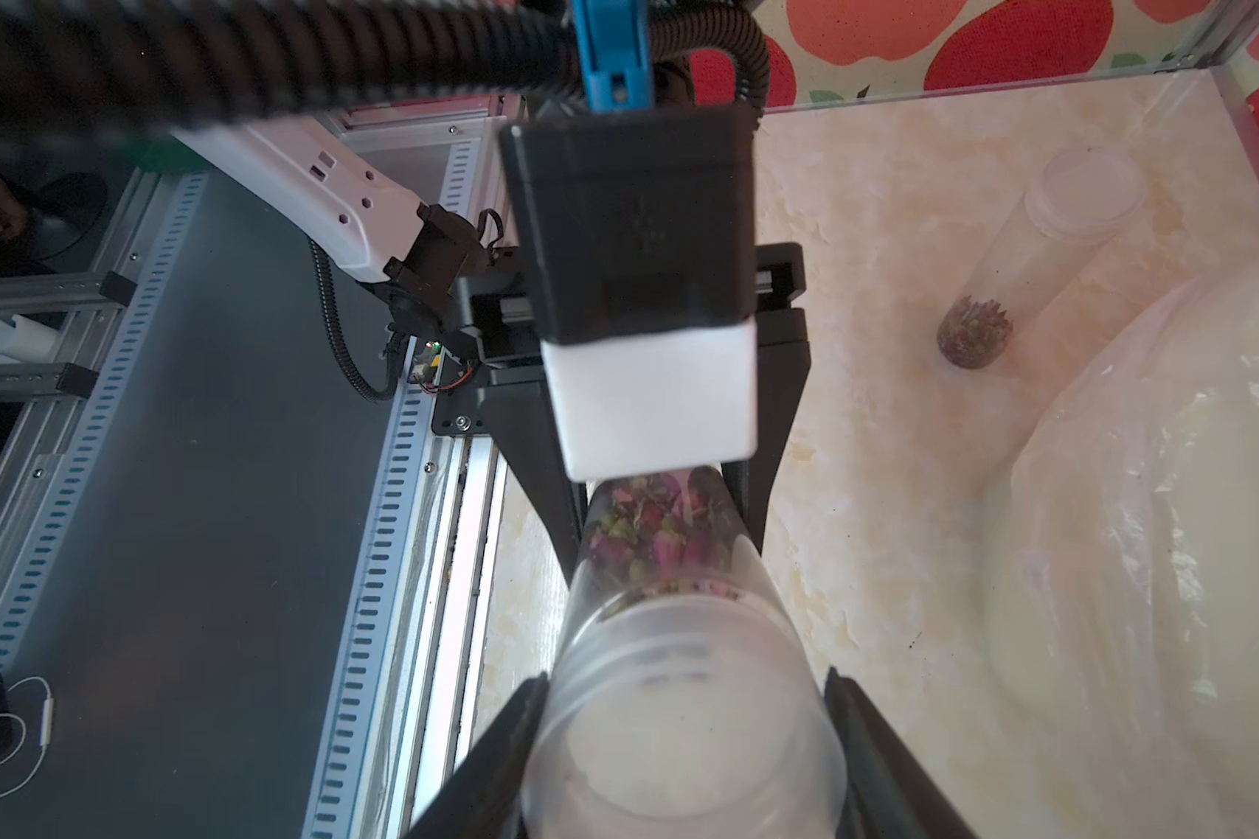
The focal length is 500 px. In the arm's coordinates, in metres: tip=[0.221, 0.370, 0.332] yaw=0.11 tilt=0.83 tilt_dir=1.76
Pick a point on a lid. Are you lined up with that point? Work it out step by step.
Lid: at (1089, 189)
Where the gripper would land if lowered vertically: (721, 647)
Gap right in the picture: about 0.218 m
Gap up in the picture: about 0.231 m
Picture right, in the arm's axes = (cos(yaw), sin(yaw)) = (cos(0.11), sin(0.11)) = (0.994, 0.110)
Picture up, in the arm's axes = (-sin(yaw), cos(yaw)) = (-0.110, 0.994)
Move = gap right * picture right + gap up * picture up = 0.218 * (0.994, 0.110) + 0.231 * (-0.110, 0.994) = (0.191, 0.254) m
Target = tip + move = (0.221, 0.370) + (0.191, 0.254) = (0.412, 0.624) m
Distance to move = sqrt(0.191^2 + 0.254^2) = 0.318 m
Lined up (within 0.02 m)? 0.318 >= 0.02, so no
